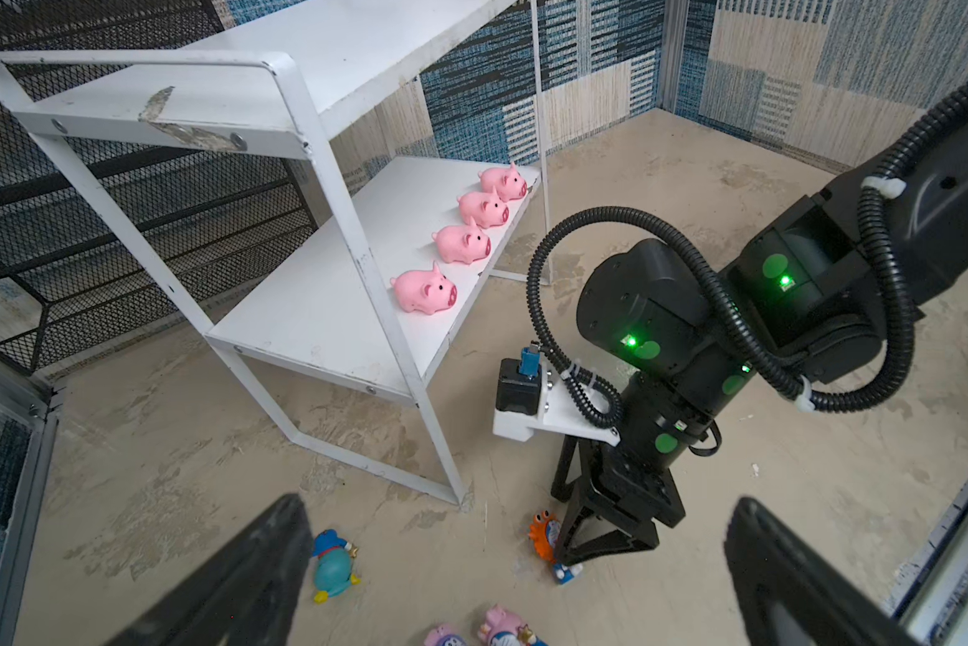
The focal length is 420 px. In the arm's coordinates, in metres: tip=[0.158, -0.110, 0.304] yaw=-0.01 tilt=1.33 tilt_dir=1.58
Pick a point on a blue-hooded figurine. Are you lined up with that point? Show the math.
Blue-hooded figurine: at (334, 564)
Spot straight below the gripper: below the image
Error right in the image ≈ -0.181 m
Error up in the image ≈ 0.085 m
Image right, in the arm's axes = (cos(yaw), sin(yaw)) = (cos(-0.01), sin(-0.01)) = (1.000, -0.010)
Image up, in the arm's axes = (-sin(yaw), cos(yaw)) = (0.010, 1.000)
Move = error right * image right + error up * image up = -0.181 * (1.000, -0.010) + 0.085 * (0.010, 1.000) = (-0.180, 0.087) m
Goal = tip + move = (0.158, -0.110) + (-0.180, 0.087) = (-0.022, -0.023) m
Distance to move = sqrt((-0.180)^2 + 0.087^2) = 0.200 m
Lined up (within 0.02 m)? 0.200 >= 0.02, so no
